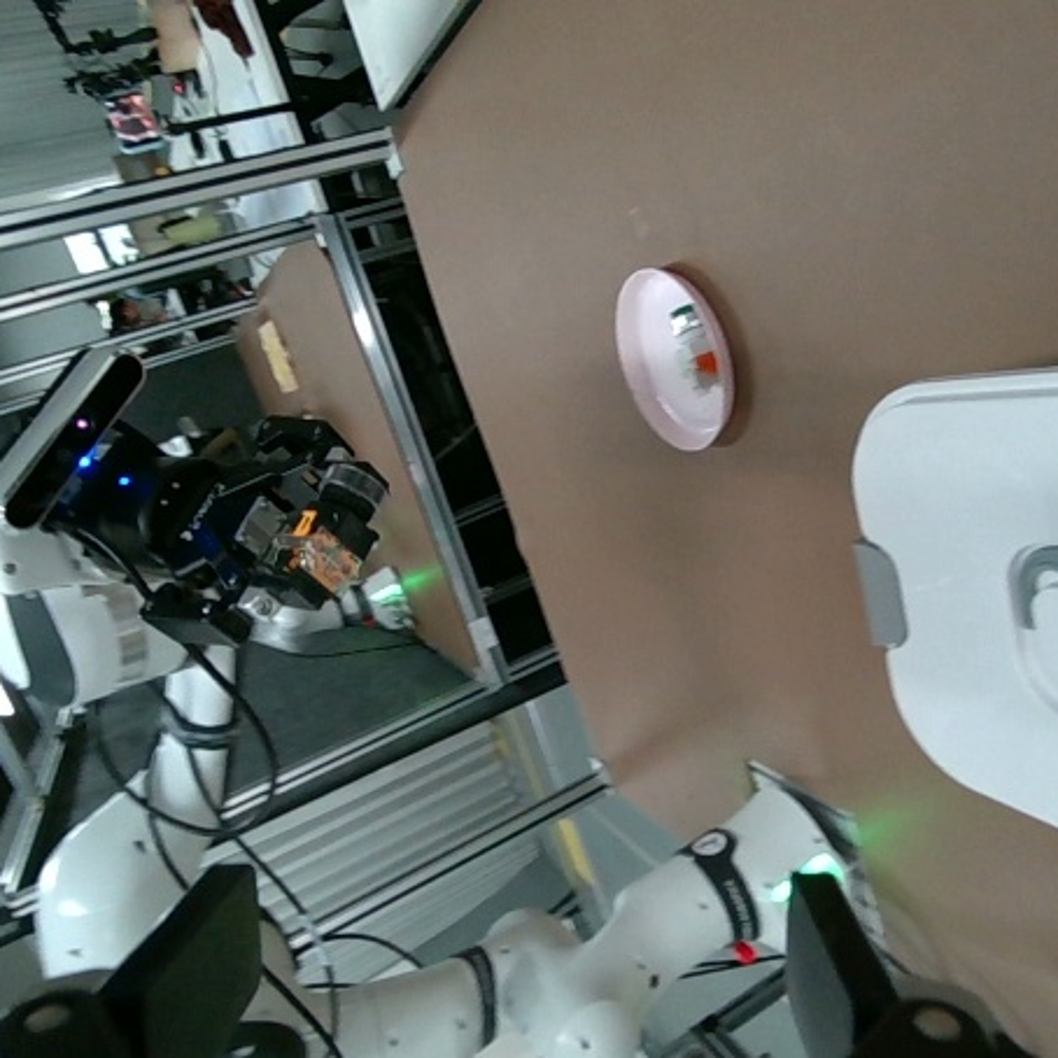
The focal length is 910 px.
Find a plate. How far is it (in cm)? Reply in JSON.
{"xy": [669, 339], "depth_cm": 88.2}
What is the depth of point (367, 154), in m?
1.41
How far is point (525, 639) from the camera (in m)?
2.38
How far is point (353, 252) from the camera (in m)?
2.09
